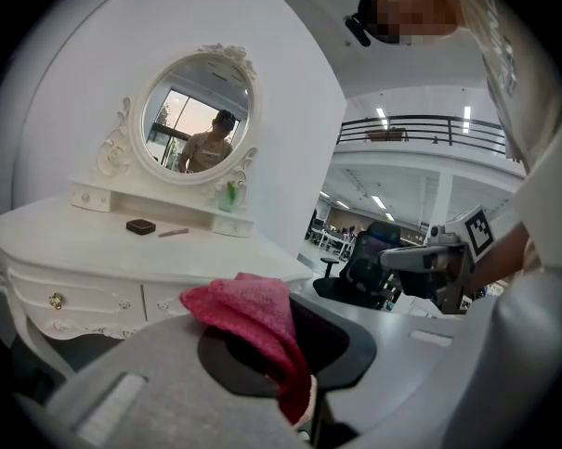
The depth of the point at column 336, row 168 is 352 cm.
The point at column 241, row 179 appears at a camera distance of 65 cm.
When the point at column 381, row 121 and the point at column 179, row 127 are compared by distance to the camera, the closer is the point at column 179, row 127.
